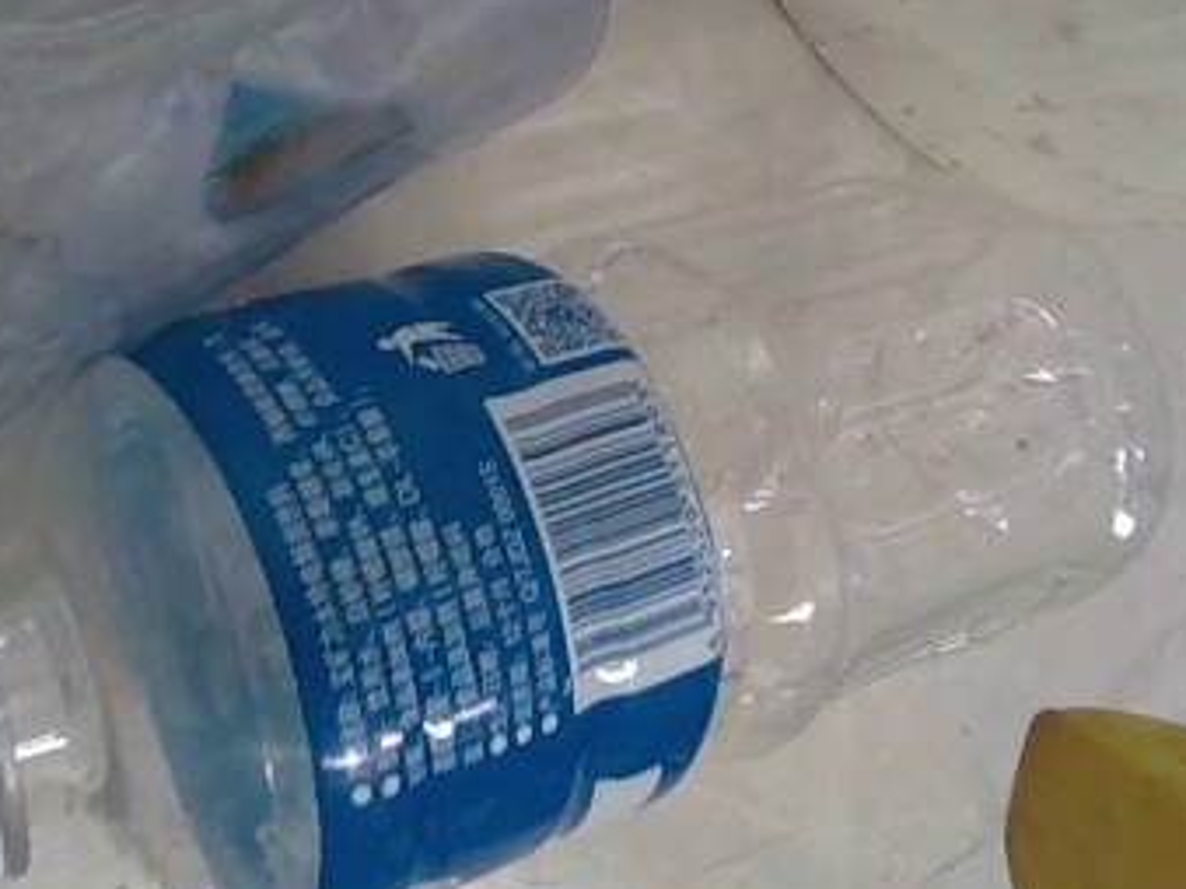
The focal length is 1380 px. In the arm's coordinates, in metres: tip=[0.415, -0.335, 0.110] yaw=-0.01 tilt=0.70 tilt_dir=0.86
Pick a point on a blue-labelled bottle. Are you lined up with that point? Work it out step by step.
Blue-labelled bottle: at (460, 617)
Spot straight below the gripper: (285, 718)
Error right in the image ~ 0.016 m
Error up in the image ~ 0.007 m
Image right, in the arm's axes = (cos(yaw), sin(yaw)) = (cos(-0.01), sin(-0.01)) = (1.000, -0.010)
Image up, in the arm's axes = (-sin(yaw), cos(yaw)) = (0.010, 1.000)
Move = error right * image right + error up * image up = 0.016 * (1.000, -0.010) + 0.007 * (0.010, 1.000) = (0.016, 0.007) m
New position = tip + move = (0.415, -0.335) + (0.016, 0.007) = (0.431, -0.328) m
Distance to move = sqrt(0.016**2 + 0.007**2) = 0.017 m
Lined up (within 0.02 m)? 0.017 < 0.02, so yes
